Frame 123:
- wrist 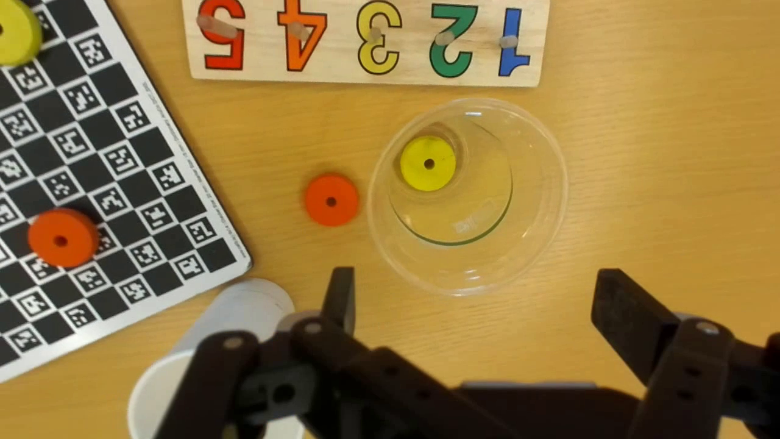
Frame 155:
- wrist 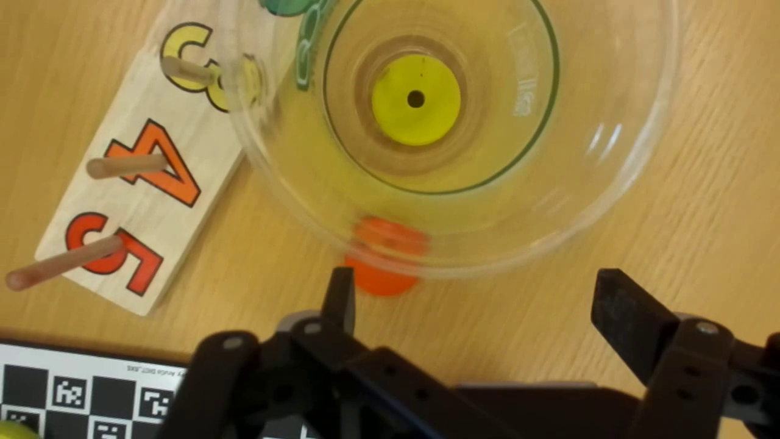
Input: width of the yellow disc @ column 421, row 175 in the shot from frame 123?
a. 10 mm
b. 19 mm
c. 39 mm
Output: c.
